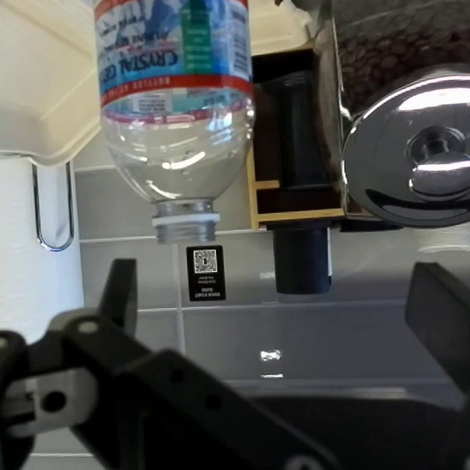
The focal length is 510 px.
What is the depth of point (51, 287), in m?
0.56
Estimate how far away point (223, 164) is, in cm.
20.0
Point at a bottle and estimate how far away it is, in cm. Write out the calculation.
Pixel: (173, 44)
Endpoints: (102, 110), (253, 101)
Apparent size = sqrt((253 - 102)^2 + (110 - 101)^2) = 151 px
True size: about 5.9 cm
Distance = focal length * true size / apparent size = 510 * 5.9 / 151 = 19.9 cm
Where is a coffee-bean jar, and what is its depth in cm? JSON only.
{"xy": [431, 36], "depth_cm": 33.6}
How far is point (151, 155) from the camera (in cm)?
19.4
